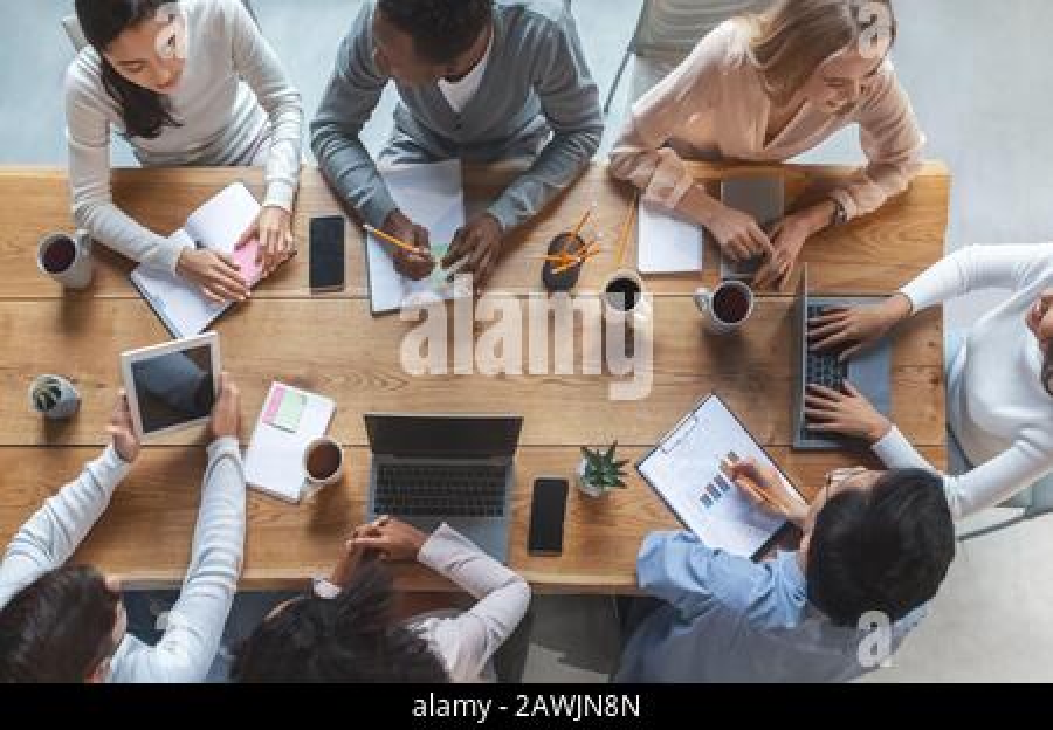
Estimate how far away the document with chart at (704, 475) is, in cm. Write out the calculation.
Edge pixels: (671, 429), (772, 545)
Actual size parallel to the image plane ≈ 25.6 cm
Size in the image = √((772 - 671)² + (545 - 429)²) = 154 px
Focal length ≈ 950 px
Distance from the camera = focal length · actual size / size in the image = 950 · 25.6 / 154 = 157.9 cm
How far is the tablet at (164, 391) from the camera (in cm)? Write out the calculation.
Edge pixels: (124, 394), (221, 371)
Actual size parallel to the image plane ≈ 16.0 cm
Size in the image = √((221 - 124)² + (394 - 371)²) = 100 px
Distance from the camera = focal length · actual size / size in the image = 950 · 16.0 / 100 = 152.0 cm
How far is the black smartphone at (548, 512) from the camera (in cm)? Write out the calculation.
Edge pixels: (551, 477), (543, 555)
Actual size parallel to the image plane ≈ 12.8 cm
Size in the image = √((551 - 543)² + (555 - 477)²) = 78 px
Distance from the camera = focal length · actual size / size in the image = 950 · 12.8 / 78 = 155.9 cm
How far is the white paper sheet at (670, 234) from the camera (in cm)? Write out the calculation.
Edge pixels: (643, 202), (643, 274)
Actual size parallel to the image plane ≈ 12.7 cm
Size in the image = 274 - 202 = 72 px
Distance from the camera = focal length · actual size / size in the image = 950 · 12.7 / 72 = 167.6 cm
